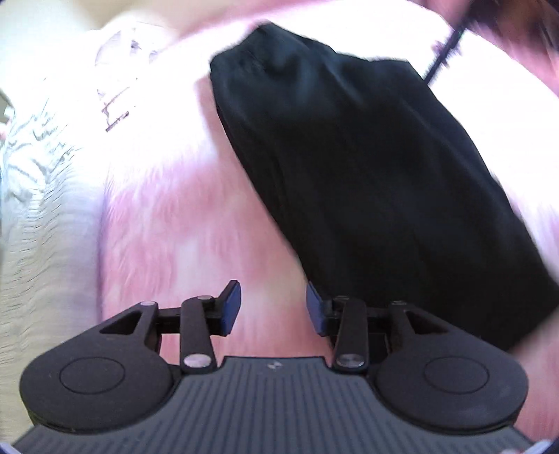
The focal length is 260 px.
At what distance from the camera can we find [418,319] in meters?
0.083

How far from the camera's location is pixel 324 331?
10.1 cm

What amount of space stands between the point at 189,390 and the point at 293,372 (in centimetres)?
2.6

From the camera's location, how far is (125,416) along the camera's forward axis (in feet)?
0.123

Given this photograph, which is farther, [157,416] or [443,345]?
[443,345]

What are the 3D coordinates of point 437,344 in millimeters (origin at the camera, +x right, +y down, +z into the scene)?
(47, 33, 61)

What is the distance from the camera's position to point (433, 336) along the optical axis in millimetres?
65

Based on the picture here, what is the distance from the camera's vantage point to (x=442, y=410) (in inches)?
1.52

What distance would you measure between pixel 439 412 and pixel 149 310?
0.327 feet

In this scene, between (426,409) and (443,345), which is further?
(443,345)

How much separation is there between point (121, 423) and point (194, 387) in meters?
0.021

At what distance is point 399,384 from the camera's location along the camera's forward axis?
0.050 m

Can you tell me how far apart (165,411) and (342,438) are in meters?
0.037

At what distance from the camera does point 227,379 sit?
0.183ft

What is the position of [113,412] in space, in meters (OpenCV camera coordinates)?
(-0.036, 0.039, 0.037)

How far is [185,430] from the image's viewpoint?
0.125ft

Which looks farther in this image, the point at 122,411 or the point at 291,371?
the point at 291,371

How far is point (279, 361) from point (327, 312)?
0.043m

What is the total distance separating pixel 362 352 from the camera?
0.216ft

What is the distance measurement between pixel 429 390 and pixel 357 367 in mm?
21

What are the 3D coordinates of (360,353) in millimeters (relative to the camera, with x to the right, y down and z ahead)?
(23, 34, 65)
